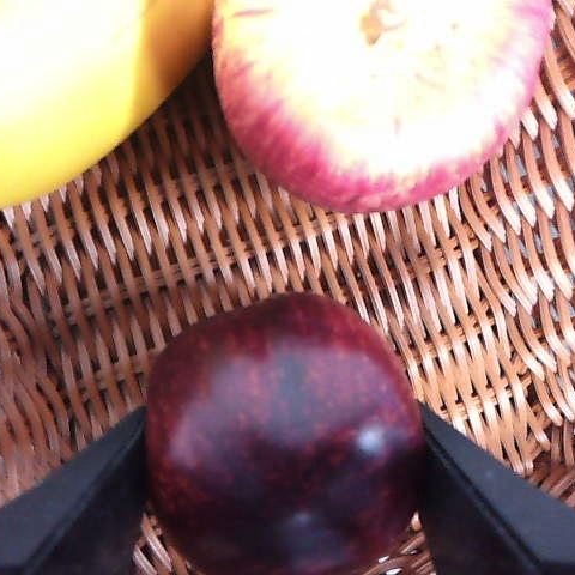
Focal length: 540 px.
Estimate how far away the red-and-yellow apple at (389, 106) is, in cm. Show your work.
Actual size ≈ 6.0 cm
Edge pixels: (222, 106), (527, 106)
Size in pixels = 527 - 222 = 305 px
Distance from the camera = focal length * actual size / size in pixels = 540 * 6.0 / 305 = 10.6 cm
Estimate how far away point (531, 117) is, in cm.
14.0
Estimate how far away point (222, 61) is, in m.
0.110
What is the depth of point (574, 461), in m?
0.158
